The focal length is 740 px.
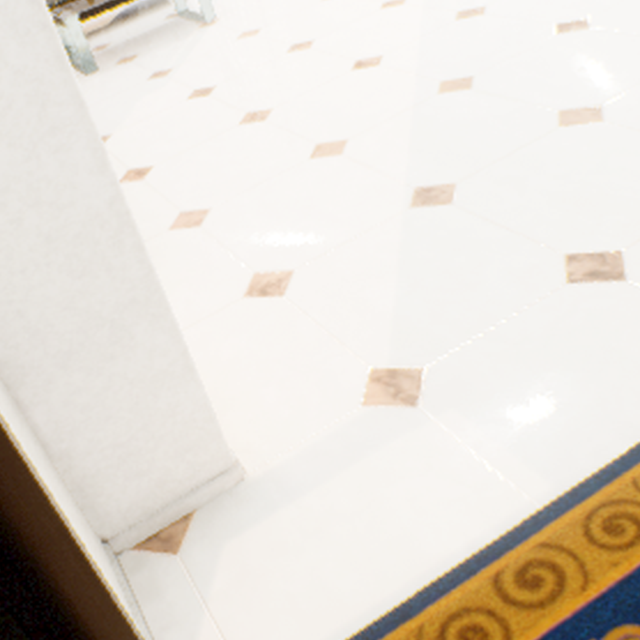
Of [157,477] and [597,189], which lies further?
[597,189]

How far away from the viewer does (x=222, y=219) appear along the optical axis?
3.17 metres

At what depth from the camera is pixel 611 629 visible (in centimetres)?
151

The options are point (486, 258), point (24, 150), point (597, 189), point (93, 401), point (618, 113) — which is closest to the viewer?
point (24, 150)

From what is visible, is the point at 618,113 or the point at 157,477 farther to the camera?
the point at 618,113

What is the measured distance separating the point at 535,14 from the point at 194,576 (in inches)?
145

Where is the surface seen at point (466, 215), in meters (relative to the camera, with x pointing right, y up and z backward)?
(0.51, 0.39, -2.77)

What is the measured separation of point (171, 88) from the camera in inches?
189

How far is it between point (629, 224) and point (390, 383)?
99cm

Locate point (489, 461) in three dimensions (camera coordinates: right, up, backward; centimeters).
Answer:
(39, -34, -188)

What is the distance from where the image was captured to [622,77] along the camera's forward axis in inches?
133

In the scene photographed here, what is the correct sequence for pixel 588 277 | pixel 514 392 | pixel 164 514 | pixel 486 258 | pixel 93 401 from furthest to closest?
1. pixel 486 258
2. pixel 588 277
3. pixel 514 392
4. pixel 164 514
5. pixel 93 401

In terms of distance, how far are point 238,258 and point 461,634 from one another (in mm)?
1709

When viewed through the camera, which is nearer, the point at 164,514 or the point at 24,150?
the point at 24,150

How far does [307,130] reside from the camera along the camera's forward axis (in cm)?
372

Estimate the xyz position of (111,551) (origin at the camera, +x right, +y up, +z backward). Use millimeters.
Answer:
(-533, -582, -1816)

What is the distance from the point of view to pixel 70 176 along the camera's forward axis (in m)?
1.38

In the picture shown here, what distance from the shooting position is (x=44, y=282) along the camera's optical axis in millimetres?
1444

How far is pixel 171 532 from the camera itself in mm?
1886

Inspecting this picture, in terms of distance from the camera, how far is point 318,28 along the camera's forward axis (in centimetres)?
504

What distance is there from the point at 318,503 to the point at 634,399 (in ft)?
2.67

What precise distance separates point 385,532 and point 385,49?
11.0 ft

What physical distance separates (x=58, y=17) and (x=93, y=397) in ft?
16.0
